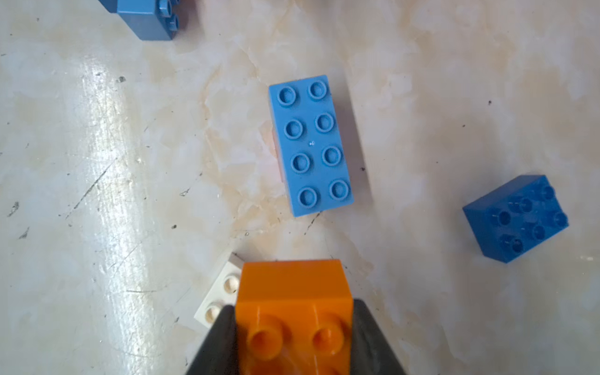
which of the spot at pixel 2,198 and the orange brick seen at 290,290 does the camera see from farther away the spot at pixel 2,198
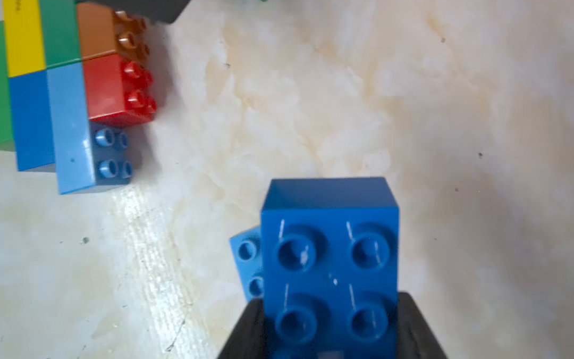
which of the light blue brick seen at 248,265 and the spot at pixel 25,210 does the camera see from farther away the spot at pixel 25,210
